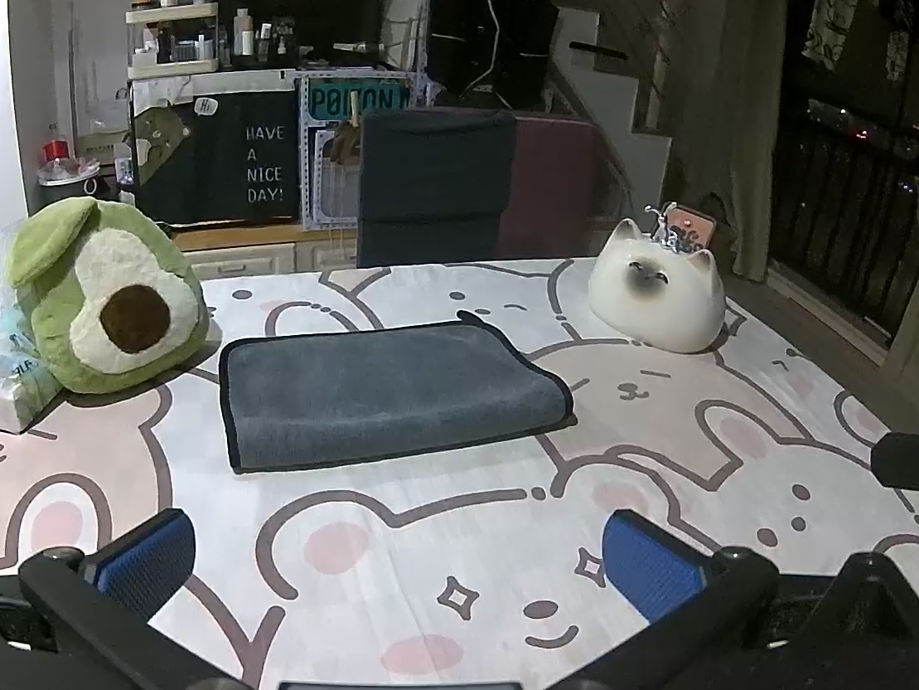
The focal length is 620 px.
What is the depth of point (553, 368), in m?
0.630
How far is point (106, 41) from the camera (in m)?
2.022
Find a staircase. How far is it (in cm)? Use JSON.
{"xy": [633, 98], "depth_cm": 225.1}
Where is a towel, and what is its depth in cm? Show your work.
Pixel: (393, 392)
Opposite edges: (222, 411), (548, 371)
Size in pixels = √((548 - 222)² + (411 - 371)²) = 328 px
True size ≈ 29.9 cm
Depth = focal length × true size / size in pixels = 620 × 29.9 / 328 = 56.5 cm
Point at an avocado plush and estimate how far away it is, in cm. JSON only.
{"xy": [111, 297], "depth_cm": 51.7}
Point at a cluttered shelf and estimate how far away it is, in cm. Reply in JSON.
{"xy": [177, 40], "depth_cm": 187.1}
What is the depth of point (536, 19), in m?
1.935
